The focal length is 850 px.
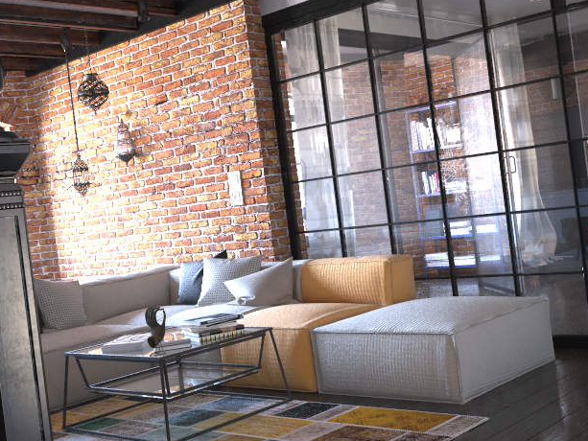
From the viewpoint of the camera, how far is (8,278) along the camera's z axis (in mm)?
2121

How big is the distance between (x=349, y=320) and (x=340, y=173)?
1.68 m

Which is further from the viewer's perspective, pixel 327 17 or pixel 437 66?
pixel 327 17

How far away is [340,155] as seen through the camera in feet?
19.7

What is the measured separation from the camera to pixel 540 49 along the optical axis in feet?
16.4

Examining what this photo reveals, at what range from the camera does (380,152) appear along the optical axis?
18.9ft

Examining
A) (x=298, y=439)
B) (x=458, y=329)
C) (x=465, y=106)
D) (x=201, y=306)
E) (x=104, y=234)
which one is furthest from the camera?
(x=104, y=234)

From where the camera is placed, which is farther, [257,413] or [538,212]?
[538,212]

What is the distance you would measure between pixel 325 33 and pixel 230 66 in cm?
80

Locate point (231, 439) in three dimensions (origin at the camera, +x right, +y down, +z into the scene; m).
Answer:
(-0.28, 0.98, 3.81)

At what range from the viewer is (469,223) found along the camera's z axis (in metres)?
5.39

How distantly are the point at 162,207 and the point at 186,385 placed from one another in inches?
118

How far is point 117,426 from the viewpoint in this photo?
4.31m

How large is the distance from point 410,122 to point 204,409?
234cm

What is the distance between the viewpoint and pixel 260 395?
4535mm

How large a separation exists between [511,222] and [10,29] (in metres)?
4.12

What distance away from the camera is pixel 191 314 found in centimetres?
542

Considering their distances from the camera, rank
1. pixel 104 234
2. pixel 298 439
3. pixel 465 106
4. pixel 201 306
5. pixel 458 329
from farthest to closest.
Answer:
pixel 104 234 → pixel 201 306 → pixel 465 106 → pixel 458 329 → pixel 298 439

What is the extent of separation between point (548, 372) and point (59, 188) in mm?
5056

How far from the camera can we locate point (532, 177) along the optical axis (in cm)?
509

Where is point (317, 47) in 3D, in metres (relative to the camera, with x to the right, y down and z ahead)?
(0.16, -1.23, 6.03)

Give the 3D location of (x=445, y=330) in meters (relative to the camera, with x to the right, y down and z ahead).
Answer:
(0.71, 0.52, 4.06)

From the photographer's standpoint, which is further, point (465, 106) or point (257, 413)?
point (465, 106)
